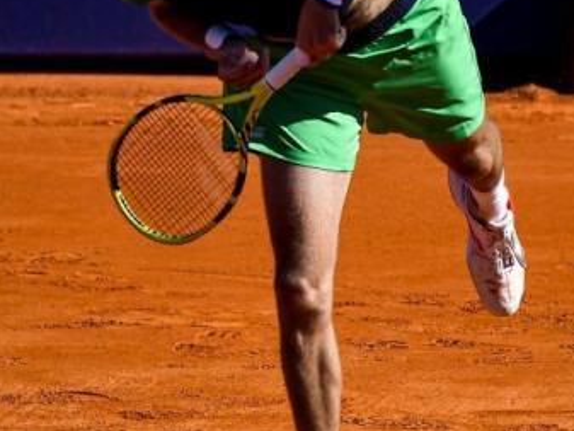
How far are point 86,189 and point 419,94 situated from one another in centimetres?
965

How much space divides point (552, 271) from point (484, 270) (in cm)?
385

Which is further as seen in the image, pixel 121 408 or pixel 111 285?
pixel 111 285

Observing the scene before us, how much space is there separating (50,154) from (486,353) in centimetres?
902

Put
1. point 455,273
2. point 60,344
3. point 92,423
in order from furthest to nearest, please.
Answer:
point 455,273 > point 60,344 > point 92,423

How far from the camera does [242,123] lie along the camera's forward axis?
800 centimetres

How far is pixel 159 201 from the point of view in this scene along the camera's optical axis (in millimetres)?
9032

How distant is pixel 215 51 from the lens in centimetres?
789

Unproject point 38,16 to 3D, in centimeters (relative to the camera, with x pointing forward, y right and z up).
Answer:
(2599, -189, 151)

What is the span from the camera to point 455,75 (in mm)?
8399

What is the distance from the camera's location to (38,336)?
1205 cm

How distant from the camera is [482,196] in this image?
32.1ft

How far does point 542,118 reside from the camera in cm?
2288

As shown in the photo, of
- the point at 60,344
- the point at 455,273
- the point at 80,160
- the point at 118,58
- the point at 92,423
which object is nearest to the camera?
the point at 92,423

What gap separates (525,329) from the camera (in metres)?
12.1

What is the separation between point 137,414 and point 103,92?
590 inches

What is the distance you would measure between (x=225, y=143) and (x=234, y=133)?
0.70 feet

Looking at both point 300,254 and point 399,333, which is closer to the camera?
point 300,254

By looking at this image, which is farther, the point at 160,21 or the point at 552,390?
the point at 552,390

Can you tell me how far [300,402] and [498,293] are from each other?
2.57 m

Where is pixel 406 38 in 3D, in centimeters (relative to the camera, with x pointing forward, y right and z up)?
(810, 28, 42)

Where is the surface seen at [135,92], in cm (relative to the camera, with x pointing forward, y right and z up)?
(2495, -111, 90)

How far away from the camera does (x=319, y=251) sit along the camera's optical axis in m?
7.61
